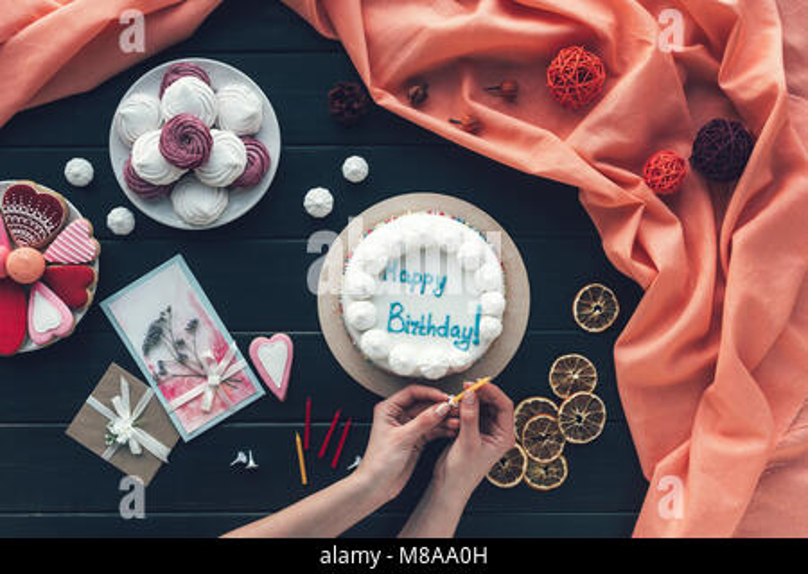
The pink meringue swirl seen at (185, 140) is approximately 0.055m in width.
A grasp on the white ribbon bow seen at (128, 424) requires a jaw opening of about 0.086m.
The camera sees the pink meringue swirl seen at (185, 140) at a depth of 0.937m.
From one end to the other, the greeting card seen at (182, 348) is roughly 0.178m.
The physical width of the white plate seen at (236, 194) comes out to 0.185m.
